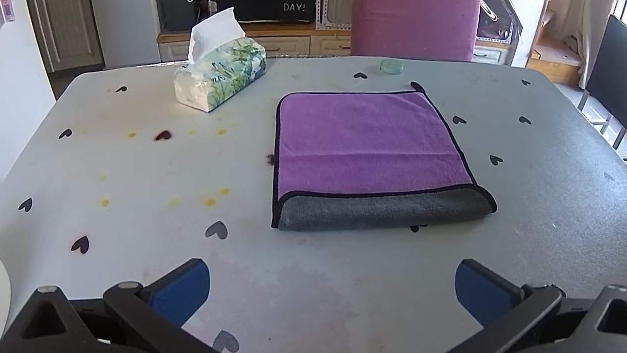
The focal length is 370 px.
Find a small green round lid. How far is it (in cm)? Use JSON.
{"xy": [391, 66], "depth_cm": 80.4}
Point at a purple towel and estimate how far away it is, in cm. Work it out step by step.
Pixel: (364, 146)
Endpoints: (271, 159), (465, 159)
Size in the image = 465 − 271 = 194 px
Physical size ≈ 30.3 cm
Distance = focal length × physical size / size in the image = 370 × 30.3 / 194 = 57.8 cm
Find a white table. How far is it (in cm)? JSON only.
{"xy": [134, 171], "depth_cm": 51.1}
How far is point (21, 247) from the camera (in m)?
0.38
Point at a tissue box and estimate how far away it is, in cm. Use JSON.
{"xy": [219, 73], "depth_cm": 61.3}
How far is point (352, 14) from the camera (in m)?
2.12
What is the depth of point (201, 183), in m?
0.50
